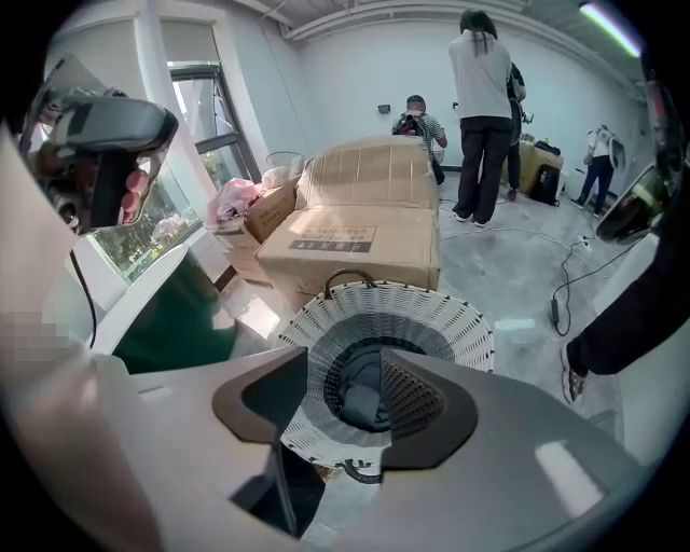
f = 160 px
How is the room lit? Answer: Brightly, with daylight from the windows
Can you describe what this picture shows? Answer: A fisheye view over a gripper shows a woven basket with dark cloth-like material inside, a cardboard-covered seat-shaped object, and several people standing or sitting in a white-walled room.
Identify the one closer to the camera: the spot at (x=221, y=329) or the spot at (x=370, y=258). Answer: spot at (x=370, y=258)
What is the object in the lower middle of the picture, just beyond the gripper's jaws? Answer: A white woven basket
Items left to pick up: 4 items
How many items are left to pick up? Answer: There are 4 items left to pick up.
